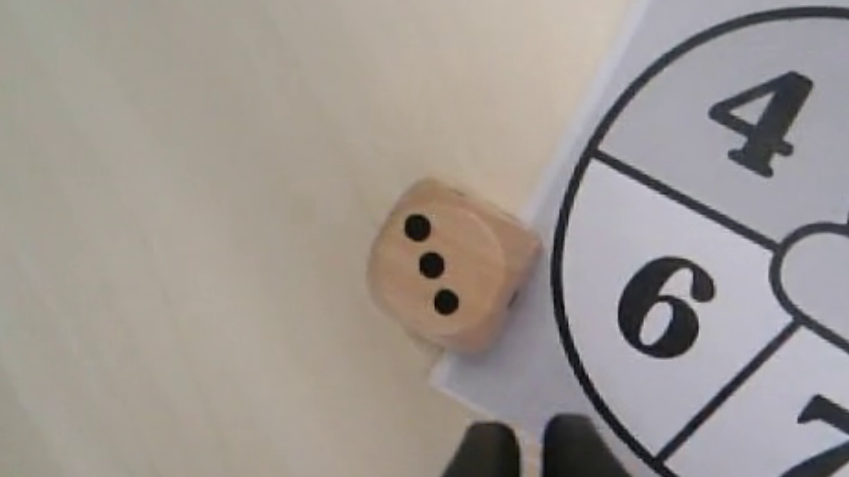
Query: In which direction, left or right, would the numbered board near x=807, y=294 need to slide to be horizontally centred in this wrist-camera image?
1) right
2) left
Result: 2)
Query: If the numbered board near x=807, y=294 stays put, which way does the die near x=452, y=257 go to reach it, right or left?
1) left
2) right
Result: 2)
Query: Would you say the die is narrower than 3 inches?
1) Yes
2) No
Result: 1)
